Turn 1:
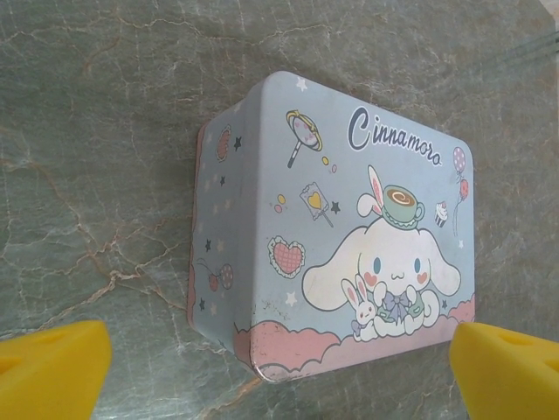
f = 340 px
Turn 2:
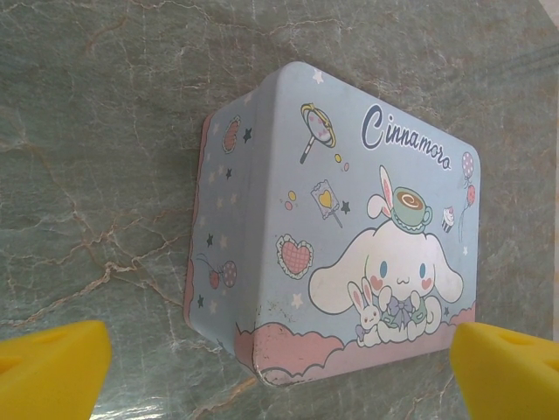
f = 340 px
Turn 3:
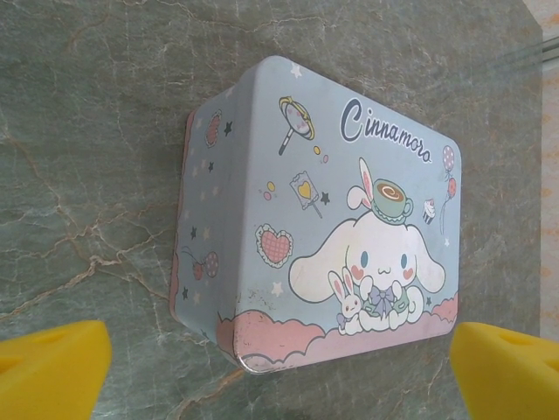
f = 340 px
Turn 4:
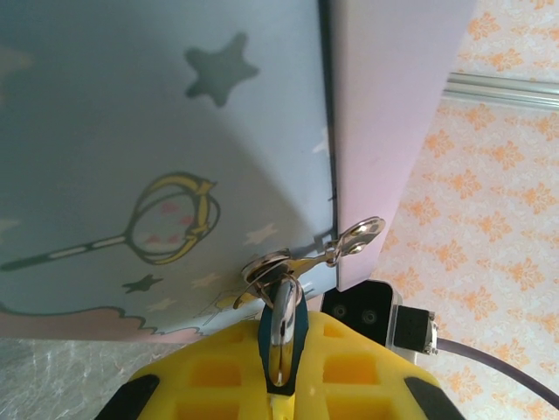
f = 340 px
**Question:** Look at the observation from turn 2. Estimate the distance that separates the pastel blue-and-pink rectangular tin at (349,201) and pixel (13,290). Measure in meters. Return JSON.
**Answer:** {"estimate_m": 0.147}

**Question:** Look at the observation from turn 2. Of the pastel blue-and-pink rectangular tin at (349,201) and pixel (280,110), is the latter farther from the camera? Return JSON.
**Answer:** {"estimate": false}

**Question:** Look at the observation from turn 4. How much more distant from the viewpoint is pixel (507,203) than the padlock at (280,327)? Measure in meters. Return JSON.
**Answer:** {"estimate_m": 0.565}

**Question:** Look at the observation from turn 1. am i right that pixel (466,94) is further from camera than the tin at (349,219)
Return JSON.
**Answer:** {"estimate": true}

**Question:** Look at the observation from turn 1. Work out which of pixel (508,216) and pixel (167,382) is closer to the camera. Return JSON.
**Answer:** {"estimate": "pixel (167,382)"}

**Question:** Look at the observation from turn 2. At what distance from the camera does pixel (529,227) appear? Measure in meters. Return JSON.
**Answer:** {"estimate_m": 0.490}

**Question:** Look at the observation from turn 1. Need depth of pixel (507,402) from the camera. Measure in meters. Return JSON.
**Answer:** {"estimate_m": 0.073}

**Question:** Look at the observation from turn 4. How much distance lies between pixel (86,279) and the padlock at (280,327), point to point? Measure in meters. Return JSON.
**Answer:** {"estimate_m": 0.034}

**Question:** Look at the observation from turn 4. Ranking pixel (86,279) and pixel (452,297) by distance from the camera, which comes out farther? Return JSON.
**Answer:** {"estimate": "pixel (452,297)"}

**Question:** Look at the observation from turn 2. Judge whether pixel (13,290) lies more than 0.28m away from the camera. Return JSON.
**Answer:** {"estimate": false}

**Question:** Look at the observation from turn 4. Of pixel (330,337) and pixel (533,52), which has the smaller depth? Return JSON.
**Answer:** {"estimate": "pixel (330,337)"}

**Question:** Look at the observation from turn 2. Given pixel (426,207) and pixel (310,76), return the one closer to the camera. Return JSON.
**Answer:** {"estimate": "pixel (310,76)"}

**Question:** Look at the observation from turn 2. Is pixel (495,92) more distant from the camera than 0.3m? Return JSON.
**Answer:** {"estimate": true}

